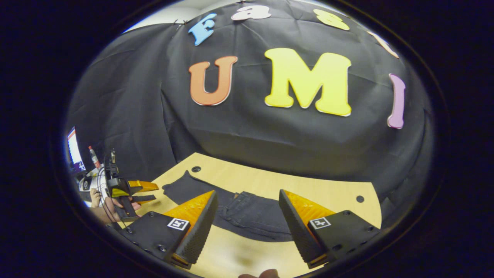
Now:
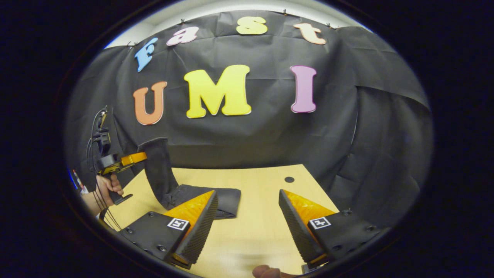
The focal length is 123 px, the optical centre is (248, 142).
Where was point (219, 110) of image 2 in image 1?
[312, 103]
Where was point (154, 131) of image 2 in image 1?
[214, 115]
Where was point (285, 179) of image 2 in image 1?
[357, 198]
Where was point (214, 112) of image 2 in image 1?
[304, 105]
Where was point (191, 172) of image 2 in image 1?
[254, 172]
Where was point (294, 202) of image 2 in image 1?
on the gripper
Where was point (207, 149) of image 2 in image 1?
[283, 149]
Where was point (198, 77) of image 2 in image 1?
[286, 57]
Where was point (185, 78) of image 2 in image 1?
[266, 54]
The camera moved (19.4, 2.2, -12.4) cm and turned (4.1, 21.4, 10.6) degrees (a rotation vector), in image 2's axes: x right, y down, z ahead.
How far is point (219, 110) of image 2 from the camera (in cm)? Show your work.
Same point in image 1: (312, 103)
Lens distortion: too large to triangulate
Depth: about 58.9 cm
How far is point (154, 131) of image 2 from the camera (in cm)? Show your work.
Same point in image 1: (214, 115)
Lens distortion: too large to triangulate
Depth: about 61.8 cm
